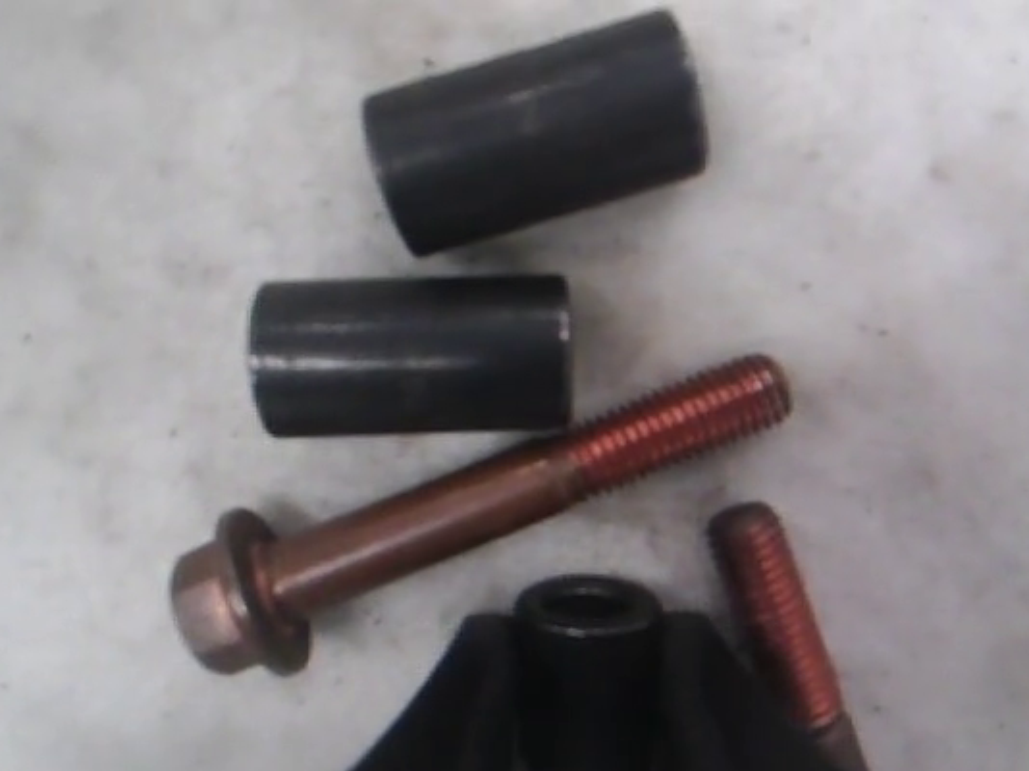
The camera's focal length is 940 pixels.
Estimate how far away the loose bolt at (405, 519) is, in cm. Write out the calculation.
Actual size: about 6.1 cm
Edge pixels: (182, 634), (664, 387)
Size in the image = sqrt((664 - 182)^2 + (634 - 387)^2) = 542 px
Depth = focal length * actual size / size in the image = 940 * 6.1 / 542 = 10.6 cm
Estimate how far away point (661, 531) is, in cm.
12.1
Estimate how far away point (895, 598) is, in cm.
12.4
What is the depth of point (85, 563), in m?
0.118
